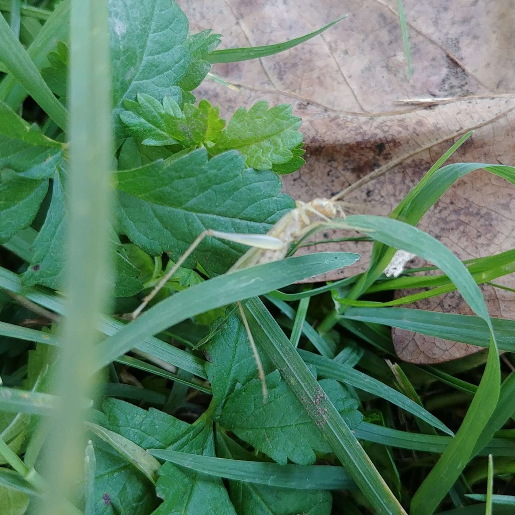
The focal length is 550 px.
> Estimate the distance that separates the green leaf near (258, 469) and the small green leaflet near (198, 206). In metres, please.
About 0.045 m
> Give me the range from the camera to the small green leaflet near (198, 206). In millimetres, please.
About 85 mm
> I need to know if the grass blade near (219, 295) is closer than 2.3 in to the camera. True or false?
False
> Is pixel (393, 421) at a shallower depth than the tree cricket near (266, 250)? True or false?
False
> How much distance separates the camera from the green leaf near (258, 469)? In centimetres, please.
About 9.1 cm
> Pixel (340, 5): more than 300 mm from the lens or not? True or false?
False
